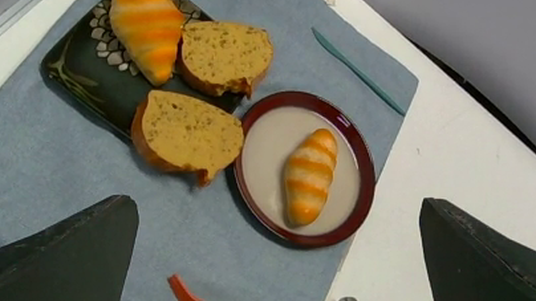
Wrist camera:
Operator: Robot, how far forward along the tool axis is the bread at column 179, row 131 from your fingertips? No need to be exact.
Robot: Approximately 284 millimetres.
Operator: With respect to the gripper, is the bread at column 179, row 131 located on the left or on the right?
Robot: The bread at column 179, row 131? left.
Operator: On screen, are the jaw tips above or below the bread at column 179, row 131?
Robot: In the camera image, the jaw tips are below the bread at column 179, row 131.
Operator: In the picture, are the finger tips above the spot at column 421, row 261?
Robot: Yes.
